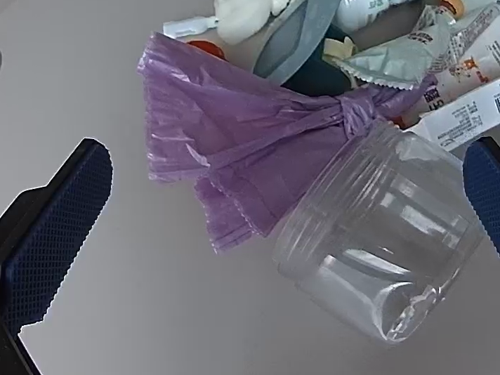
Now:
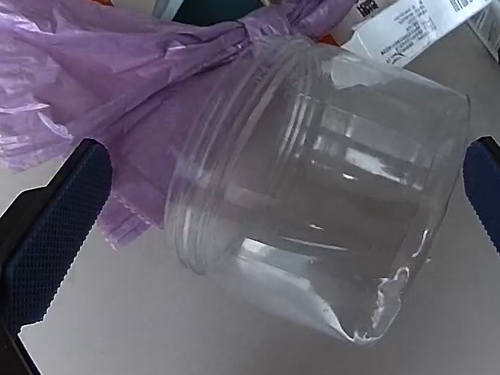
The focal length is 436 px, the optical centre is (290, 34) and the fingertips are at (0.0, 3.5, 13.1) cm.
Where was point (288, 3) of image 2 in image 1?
[374, 89]
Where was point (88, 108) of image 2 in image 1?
[223, 146]
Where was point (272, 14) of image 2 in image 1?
[361, 97]
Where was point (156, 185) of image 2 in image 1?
[269, 209]
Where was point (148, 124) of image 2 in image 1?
[264, 163]
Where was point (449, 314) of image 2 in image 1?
[460, 338]
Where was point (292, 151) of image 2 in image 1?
[366, 201]
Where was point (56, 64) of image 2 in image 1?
[199, 109]
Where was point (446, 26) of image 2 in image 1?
[491, 123]
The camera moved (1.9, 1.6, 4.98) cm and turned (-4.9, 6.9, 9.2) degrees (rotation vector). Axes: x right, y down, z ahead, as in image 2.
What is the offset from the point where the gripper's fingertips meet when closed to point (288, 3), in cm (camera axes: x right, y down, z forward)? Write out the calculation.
Match in image 1: (374, 89)
Lens distortion: small
With the camera's turn undone = (374, 89) rotated by (4.9, -6.9, -9.2) degrees = (325, 41)
Shift in y = 41 − 3 = 38 px
Pixels from centre = 41 − 34 = 7 px
Depth = (focal length × move down − pixels from centre × move ahead) ÷ shift = (436 × 1.6 − 7 × 4.98) ÷ 38 = (697.6 − 34.86) ÷ 38 = 662.74 ÷ 38 = 17.4 cm
Right of the camera = (x − centre x) × depth ÷ focal length = (288 − 290) × 17.4 ÷ 436 = -0.1 cm
Down from the camera = (y − centre y) × depth ÷ focal length = (3 − 34) × 17.4 ÷ 436 = -1.2 cm
From the fingertips = (right, down, depth) − fingertips = (-0.1, -1.2, 17.4) − (0.0, 3.5, 13.1) = (-0.1, -4.7, 4.3) cm
If I closed now, would that point be between the fingertips? no
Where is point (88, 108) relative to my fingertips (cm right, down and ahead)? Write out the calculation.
Match in image 1: (223, 146)
Lens distortion: too large to triangulate
Depth ≈ 11.5 cm
Right of the camera ≈ -5.8 cm
Down from the camera ≈ 2.2 cm
From the fingertips = (right, down, depth) − fingertips = (-5.8, 2.2, 11.5) − (0.0, 3.5, 13.1) = (-5.8, -1.3, -1.6) cm
If I closed now, would that point be between the fingertips? no
